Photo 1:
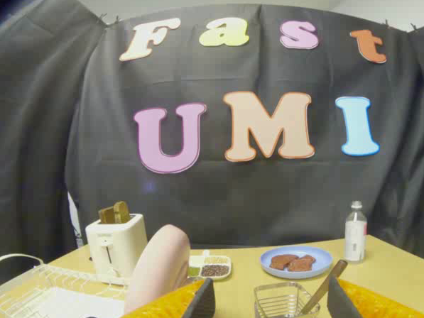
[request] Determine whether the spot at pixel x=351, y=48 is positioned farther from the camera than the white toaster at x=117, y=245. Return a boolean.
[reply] True
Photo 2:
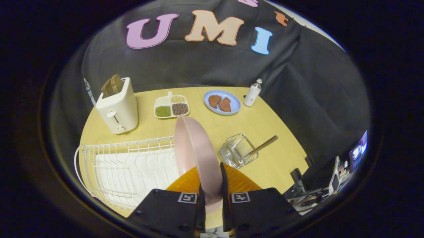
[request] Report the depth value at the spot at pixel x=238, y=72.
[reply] Approx. 30.0 inches
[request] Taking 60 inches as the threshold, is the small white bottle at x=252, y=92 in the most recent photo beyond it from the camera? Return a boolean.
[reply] False
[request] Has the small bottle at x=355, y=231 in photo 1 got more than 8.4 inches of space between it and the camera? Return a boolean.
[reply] True
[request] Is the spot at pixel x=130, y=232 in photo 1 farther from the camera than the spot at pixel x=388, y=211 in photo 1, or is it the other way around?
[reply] The spot at pixel x=388, y=211 in photo 1
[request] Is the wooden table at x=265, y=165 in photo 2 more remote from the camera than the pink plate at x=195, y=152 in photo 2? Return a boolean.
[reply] True
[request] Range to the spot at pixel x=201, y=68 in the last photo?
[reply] Approx. 25.7 inches
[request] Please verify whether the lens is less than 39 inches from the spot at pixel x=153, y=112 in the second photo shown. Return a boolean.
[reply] True
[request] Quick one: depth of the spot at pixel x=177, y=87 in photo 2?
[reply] Approx. 28.3 inches
